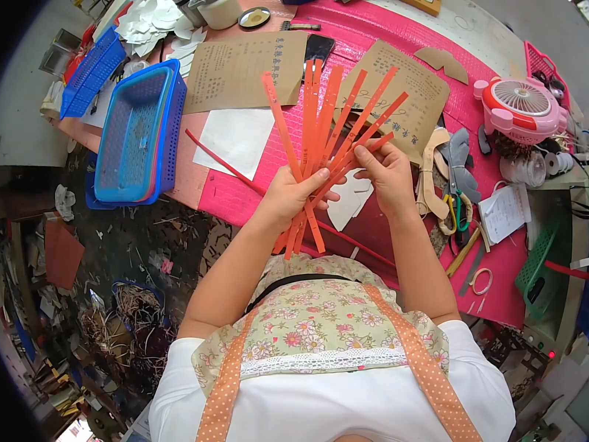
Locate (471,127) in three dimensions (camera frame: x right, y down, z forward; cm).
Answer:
(50.1, -27.3, 46.2)

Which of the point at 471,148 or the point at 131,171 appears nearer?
the point at 471,148

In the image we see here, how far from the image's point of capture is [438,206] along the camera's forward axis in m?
0.451

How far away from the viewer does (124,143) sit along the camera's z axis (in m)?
0.533

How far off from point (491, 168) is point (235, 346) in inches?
29.18

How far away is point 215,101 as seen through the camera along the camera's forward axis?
52.9 centimetres

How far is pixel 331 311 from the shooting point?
247 mm

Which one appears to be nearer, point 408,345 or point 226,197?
point 408,345

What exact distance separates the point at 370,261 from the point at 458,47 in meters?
0.728

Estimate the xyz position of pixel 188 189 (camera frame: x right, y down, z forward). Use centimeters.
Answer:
(-29.5, -8.4, 57.5)

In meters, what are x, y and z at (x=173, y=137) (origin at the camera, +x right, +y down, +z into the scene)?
(-0.338, -0.225, 0.530)

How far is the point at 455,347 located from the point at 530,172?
1.717ft

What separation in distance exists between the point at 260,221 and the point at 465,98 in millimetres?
675

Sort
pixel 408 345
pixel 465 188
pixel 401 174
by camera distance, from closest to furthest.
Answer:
pixel 408 345, pixel 401 174, pixel 465 188

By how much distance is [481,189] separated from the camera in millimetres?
481

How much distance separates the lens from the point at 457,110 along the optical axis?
18.16 inches

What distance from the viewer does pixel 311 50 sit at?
1.586 feet

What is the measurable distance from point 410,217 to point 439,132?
0.331 m

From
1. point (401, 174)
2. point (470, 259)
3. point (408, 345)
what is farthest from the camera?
point (470, 259)

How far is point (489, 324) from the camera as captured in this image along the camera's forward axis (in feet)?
3.657

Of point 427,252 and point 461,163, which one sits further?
point 461,163

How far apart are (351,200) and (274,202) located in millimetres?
260

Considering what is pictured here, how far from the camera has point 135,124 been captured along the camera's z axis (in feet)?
1.761
